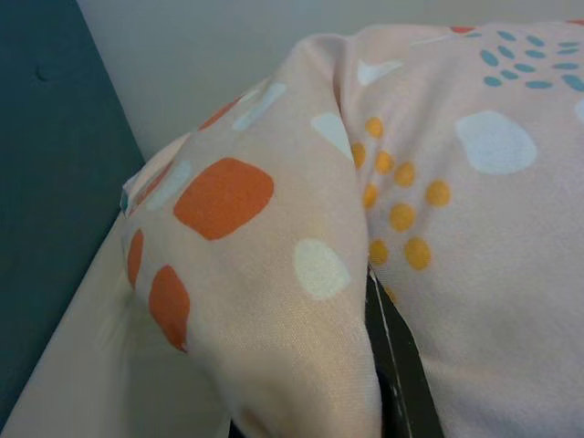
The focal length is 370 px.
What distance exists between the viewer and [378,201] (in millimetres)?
105

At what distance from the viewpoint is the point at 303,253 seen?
7.4 centimetres

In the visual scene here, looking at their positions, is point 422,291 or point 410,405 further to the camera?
point 422,291

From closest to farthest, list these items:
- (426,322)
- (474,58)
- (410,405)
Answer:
(410,405) → (426,322) → (474,58)

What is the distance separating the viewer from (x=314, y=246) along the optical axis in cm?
7.5

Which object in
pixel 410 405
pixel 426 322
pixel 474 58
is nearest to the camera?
pixel 410 405

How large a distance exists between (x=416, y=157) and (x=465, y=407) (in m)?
0.062

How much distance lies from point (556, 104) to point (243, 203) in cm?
9.1

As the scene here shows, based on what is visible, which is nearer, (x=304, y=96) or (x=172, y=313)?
(x=172, y=313)

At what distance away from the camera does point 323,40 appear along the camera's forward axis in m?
0.140

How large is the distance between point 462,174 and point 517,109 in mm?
30

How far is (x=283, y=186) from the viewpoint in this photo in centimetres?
8.7

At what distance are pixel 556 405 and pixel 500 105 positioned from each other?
0.078m

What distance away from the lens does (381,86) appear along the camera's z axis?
0.404 feet

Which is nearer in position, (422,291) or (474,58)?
(422,291)

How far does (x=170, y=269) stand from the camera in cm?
8.4

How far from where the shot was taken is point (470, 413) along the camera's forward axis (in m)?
0.074

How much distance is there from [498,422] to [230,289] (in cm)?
5.8

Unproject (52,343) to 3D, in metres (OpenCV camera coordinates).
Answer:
(-0.238, 0.124, 0.364)

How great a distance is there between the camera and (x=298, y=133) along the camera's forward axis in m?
0.099

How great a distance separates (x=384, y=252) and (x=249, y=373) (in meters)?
0.048

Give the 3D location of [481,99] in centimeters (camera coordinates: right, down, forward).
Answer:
(5.5, -3.5, 11.0)

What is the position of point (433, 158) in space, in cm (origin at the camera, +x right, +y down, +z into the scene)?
(3.7, -1.6, 10.0)
